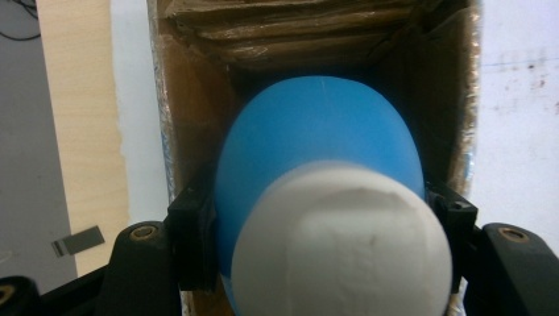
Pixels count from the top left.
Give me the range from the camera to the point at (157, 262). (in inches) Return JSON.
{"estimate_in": 2.4}
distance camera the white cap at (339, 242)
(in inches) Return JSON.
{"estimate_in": 2.2}
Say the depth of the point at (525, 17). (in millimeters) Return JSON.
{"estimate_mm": 237}
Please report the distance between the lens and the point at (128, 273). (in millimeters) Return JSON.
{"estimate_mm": 57}
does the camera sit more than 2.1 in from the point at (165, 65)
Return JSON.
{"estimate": true}
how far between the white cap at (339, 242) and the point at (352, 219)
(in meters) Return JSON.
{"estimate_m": 0.005}
